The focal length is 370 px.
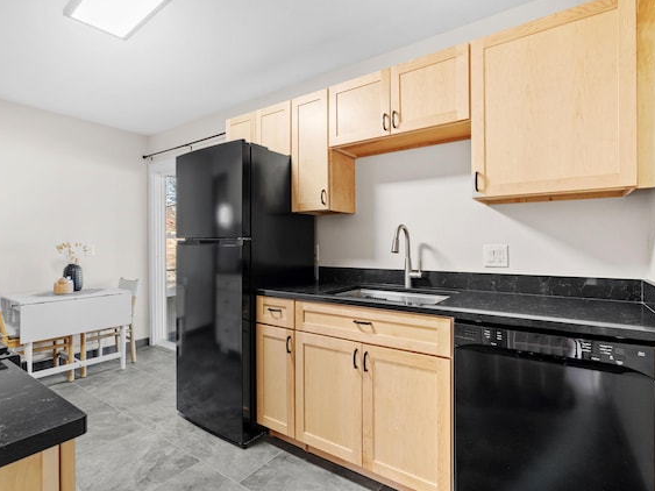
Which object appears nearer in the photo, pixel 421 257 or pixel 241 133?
pixel 421 257

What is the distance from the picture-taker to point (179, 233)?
8.32 feet

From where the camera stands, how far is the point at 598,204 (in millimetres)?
1735

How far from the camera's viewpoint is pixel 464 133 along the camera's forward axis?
2.01m

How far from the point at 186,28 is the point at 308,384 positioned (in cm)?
216

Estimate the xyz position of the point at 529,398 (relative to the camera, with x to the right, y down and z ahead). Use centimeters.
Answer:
(75, 57, 134)

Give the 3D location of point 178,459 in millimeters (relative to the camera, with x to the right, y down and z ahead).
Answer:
(-827, 1189, 2078)

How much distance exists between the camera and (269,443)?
7.22 feet

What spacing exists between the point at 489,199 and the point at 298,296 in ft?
3.70

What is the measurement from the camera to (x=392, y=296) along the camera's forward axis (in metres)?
2.29

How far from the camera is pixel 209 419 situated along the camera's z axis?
2.33 metres

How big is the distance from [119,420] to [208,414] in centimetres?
70

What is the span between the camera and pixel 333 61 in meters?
2.56

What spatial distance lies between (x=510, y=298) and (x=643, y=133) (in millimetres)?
882

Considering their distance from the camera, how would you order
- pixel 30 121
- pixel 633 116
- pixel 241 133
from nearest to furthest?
pixel 633 116 < pixel 241 133 < pixel 30 121

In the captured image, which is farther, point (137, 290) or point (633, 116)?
point (137, 290)

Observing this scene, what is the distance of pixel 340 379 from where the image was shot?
188 cm

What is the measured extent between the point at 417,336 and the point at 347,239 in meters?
1.14

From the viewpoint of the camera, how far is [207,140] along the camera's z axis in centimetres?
368

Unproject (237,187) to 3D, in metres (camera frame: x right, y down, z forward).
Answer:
(-0.52, -0.33, 2.16)

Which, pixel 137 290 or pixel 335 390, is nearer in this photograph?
pixel 335 390

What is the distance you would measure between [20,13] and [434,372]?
9.34 feet

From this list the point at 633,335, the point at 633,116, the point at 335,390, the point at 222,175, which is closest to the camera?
the point at 633,335
